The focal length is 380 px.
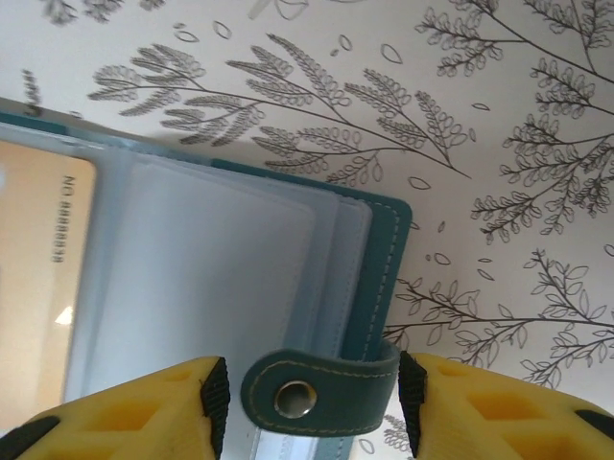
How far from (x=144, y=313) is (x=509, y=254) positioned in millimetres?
109

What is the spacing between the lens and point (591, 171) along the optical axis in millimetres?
107

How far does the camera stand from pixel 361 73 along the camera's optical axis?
0.105 m

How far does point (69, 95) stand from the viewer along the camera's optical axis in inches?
4.24

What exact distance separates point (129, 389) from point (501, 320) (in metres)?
0.102

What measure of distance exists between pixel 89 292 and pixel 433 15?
4.93 inches

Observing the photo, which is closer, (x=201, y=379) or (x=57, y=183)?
(x=201, y=379)

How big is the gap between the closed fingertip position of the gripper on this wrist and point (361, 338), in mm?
23

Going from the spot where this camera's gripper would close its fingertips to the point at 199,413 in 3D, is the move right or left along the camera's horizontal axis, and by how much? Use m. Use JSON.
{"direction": "left", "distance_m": 0.022}

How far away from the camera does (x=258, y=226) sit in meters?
0.105

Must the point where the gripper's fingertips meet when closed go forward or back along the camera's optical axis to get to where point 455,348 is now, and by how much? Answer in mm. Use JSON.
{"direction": "forward", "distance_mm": 22}

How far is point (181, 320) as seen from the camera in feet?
0.357

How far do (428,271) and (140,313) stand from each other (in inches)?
3.39

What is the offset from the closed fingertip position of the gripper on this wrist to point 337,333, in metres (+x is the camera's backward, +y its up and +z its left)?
(-0.016, 0.005, -0.007)

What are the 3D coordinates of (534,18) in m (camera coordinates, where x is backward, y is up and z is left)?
(-0.102, 0.058, -0.062)

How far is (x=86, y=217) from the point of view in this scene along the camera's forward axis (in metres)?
0.104

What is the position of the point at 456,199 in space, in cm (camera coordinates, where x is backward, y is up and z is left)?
(-10.9, 0.9, -4.3)

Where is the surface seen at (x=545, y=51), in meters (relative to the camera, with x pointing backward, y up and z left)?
(-0.103, 0.050, -0.066)

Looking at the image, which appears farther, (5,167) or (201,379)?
(5,167)

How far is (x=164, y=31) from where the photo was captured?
105 mm

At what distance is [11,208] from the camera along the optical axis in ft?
0.337

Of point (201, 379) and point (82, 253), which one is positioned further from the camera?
point (82, 253)

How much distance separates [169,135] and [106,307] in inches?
2.11

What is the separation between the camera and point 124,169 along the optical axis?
105 millimetres

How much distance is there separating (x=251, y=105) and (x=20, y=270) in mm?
81
